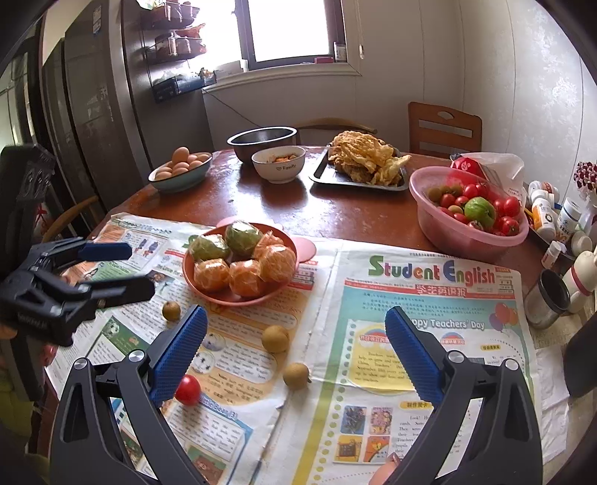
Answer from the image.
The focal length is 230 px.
- Let me know whether the spot at (x=136, y=314) is farther from the camera than 20 centimeters. (yes/no)
- Yes
- What's the as-the-crow-flies distance from the spot at (x=266, y=155) to the spot at (x=139, y=162), in cm?
- The distance from the spot at (x=266, y=155) to the spot at (x=139, y=162) is 65.8 centimeters.
- Length of the straight line joining the spot at (x=136, y=314) and the spot at (x=206, y=85), in cm?
- Straight-line distance, the spot at (x=136, y=314) to the spot at (x=206, y=85): 114.2 centimeters.
- The spot at (x=347, y=378): less than 30 centimeters from camera? (yes/no)
- Yes
- closest to cam between the spot at (x=210, y=425) and the spot at (x=266, y=155)?
- From the camera's viewpoint, the closer of the spot at (x=210, y=425) and the spot at (x=266, y=155) is the spot at (x=210, y=425).
- am i right that the spot at (x=139, y=162) is further from camera than the spot at (x=145, y=321)
(yes/no)
- Yes
- how far is the spot at (x=347, y=378) from the spot at (x=145, y=321) in real life
Report lengths in cm.
- As the crow flies, the spot at (x=145, y=321) to the spot at (x=347, y=378) is 24.5 centimeters.
